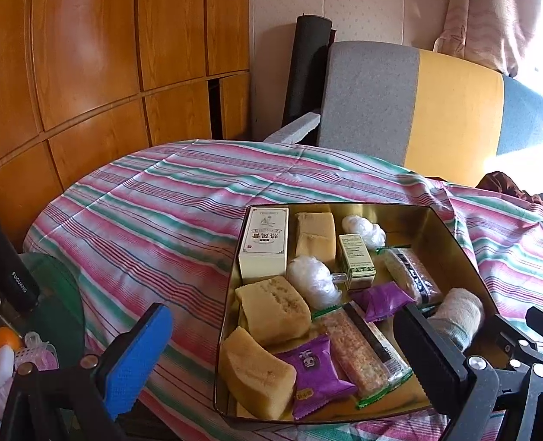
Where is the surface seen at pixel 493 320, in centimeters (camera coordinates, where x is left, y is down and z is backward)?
(-16.6, 7.5, -13.6)

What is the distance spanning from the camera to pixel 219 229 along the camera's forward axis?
40.6 cm

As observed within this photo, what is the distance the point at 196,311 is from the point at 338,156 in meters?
0.447

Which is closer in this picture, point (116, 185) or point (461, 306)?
point (461, 306)

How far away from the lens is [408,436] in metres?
0.148

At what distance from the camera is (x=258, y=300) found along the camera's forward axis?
0.251m

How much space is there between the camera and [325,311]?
25.5 cm

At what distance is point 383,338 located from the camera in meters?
0.215

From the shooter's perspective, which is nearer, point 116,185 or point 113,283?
point 113,283

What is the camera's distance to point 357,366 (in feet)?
0.644

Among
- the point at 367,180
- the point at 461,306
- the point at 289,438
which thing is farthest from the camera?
the point at 367,180

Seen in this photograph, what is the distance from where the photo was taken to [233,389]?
0.162 metres

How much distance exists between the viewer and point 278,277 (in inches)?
11.36

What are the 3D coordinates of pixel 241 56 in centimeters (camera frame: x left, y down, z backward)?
(16.6, -87.5, -121.4)

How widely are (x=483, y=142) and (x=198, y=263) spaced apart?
3.531 ft

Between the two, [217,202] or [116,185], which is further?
[116,185]

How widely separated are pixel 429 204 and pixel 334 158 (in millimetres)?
234

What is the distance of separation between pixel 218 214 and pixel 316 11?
1231 millimetres

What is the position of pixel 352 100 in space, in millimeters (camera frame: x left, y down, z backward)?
(-323, -490, -963)

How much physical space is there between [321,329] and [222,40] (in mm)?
1289

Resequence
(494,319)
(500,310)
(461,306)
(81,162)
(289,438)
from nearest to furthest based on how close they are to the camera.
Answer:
(494,319), (289,438), (461,306), (500,310), (81,162)

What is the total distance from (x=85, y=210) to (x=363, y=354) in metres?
0.565

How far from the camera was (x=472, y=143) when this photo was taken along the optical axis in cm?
78.4
